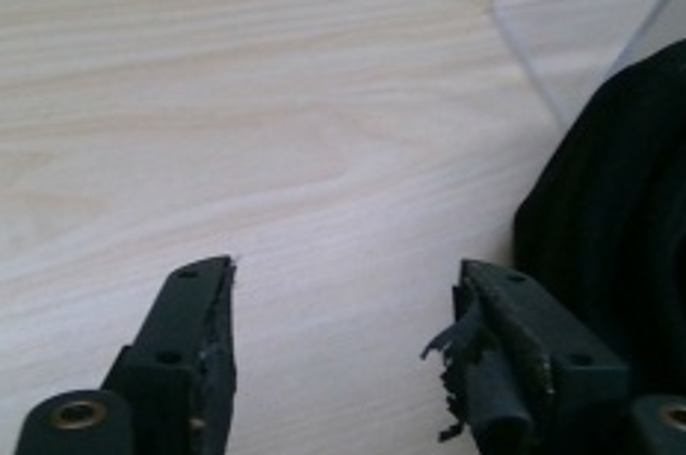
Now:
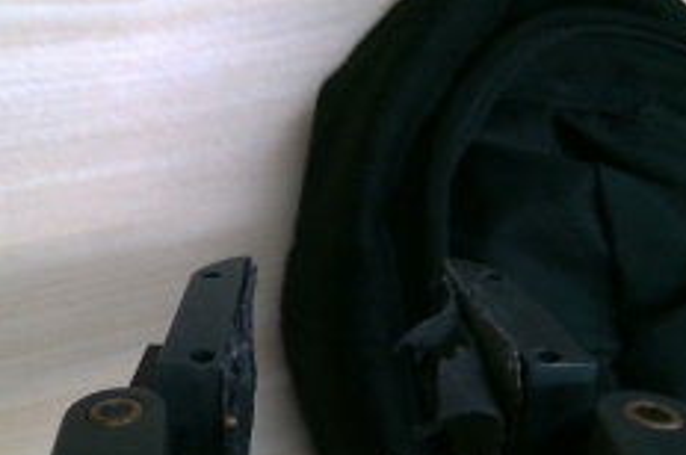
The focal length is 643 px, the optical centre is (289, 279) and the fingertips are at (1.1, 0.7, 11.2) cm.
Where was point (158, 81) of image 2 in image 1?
[361, 237]
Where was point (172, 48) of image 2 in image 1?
[371, 209]
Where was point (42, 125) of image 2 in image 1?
[270, 285]
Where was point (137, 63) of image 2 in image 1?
[342, 226]
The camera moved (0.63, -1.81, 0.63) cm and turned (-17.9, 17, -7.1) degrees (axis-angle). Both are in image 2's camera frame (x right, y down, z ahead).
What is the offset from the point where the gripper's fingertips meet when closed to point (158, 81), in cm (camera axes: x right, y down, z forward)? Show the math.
In image 1: (361, 237)
Lens distortion: small
Corrected for the turn = (361, 237) rotated by (17.9, -17, 7.1) degrees = (184, 19)
Shift in y = 19 - 81 = -62 px
Pixels from centre = 19 - 279 = -260 px
Depth = (focal length * move down - pixels from centre * move ahead) / shift = (643 * (-1.81) - (-260) * 0.63) / (-62) = (-1163.83 - (-163.8)) / (-62) = -1000.03 / (-62) = 16.1 cm
Right of the camera = (x - centre x) * depth / focal length = (158 - 289) * 16.1 / 643 = -3.3 cm
Down from the camera = (y - centre y) * depth / focal length = (81 - 279) * 16.1 / 643 = -5.0 cm
Offset = (right, down, depth) - fingertips = (-3.3, -5.0, 16.1) - (1.1, 0.7, 11.2) = (-4.4, -5.7, 4.9) cm
Is that point where the fingertips would close? no
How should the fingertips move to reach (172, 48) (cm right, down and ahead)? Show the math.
In image 1: (371, 209)
Lens distortion: small
Corrected for the turn = (371, 209) rotated by (17.9, -17, 7.1) degrees = (199, -11)
Shift in y = -11 - 48 = -59 px
Pixels from centre = -11 - 279 = -290 px
Depth = (focal length * move down - pixels from centre * move ahead) / shift = (643 * (-1.81) - (-290) * 0.63) / (-59) = (-1163.83 - (-182.7)) / (-59) = -981.13 / (-59) = 16.6 cm
Right of the camera = (x - centre x) * depth / focal length = (172 - 289) * 16.6 / 643 = -3.0 cm
Down from the camera = (y - centre y) * depth / focal length = (48 - 279) * 16.6 / 643 = -6.0 cm
Offset = (right, down, depth) - fingertips = (-3.0, -6.0, 16.6) - (1.1, 0.7, 11.2) = (-4.1, -6.7, 5.4) cm
Is that point where the fingertips would close? no
